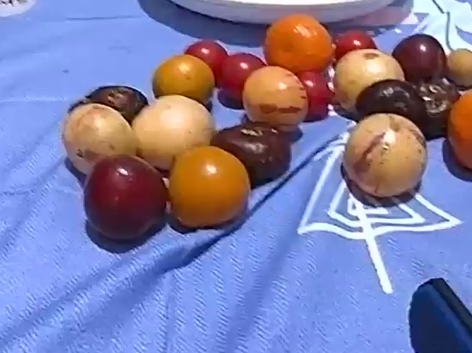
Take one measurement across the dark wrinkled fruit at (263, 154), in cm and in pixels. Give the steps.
Physical size ≈ 3.4 cm
Endpoints: (234, 126), (282, 172)
Apparent size = √((282 - 234)² + (172 - 126)²) = 66 px
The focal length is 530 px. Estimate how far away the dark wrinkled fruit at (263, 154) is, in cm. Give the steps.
Depth = focal length · physical size / apparent size = 530 · 3.4 / 66 = 27.3 cm
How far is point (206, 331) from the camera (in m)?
0.20
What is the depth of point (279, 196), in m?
0.27
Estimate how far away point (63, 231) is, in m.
0.25
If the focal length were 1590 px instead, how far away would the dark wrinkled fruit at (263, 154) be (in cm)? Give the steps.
Depth = focal length · physical size / apparent size = 1590 · 3.4 / 66 = 81.9 cm
